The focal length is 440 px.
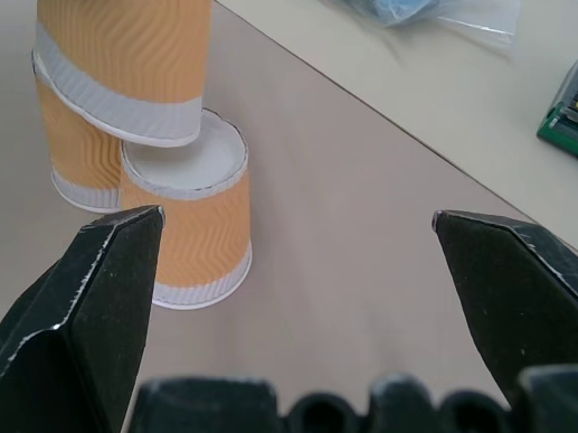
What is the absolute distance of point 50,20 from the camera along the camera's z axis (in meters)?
0.161

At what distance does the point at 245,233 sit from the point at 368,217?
0.310ft

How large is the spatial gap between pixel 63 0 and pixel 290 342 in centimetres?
17.9

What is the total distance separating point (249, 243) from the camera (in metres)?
0.241

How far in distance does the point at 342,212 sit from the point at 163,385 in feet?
0.793

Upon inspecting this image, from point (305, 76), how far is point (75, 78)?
234 millimetres

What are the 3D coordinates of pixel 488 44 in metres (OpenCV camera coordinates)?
(0.205, -0.178, 0.454)

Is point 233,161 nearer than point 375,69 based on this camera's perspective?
Yes

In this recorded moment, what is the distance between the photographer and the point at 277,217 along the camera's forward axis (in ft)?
0.889

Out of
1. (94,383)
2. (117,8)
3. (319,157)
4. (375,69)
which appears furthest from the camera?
(375,69)

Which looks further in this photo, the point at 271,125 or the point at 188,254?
the point at 271,125

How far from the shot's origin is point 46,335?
5.5 cm

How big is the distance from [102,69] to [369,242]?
0.587 ft

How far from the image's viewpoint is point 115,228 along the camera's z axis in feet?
0.243

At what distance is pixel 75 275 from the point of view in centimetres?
6.3

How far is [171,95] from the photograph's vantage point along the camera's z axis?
0.168m

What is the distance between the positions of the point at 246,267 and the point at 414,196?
132mm

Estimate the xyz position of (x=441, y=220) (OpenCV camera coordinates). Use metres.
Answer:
(0.034, 0.001, 0.100)

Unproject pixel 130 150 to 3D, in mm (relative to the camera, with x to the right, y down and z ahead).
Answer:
(-67, -28, 183)

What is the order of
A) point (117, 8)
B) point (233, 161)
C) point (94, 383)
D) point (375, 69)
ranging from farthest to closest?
1. point (375, 69)
2. point (233, 161)
3. point (117, 8)
4. point (94, 383)

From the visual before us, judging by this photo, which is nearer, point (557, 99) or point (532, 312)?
point (532, 312)

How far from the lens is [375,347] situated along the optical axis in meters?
0.232

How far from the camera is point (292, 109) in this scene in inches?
13.37
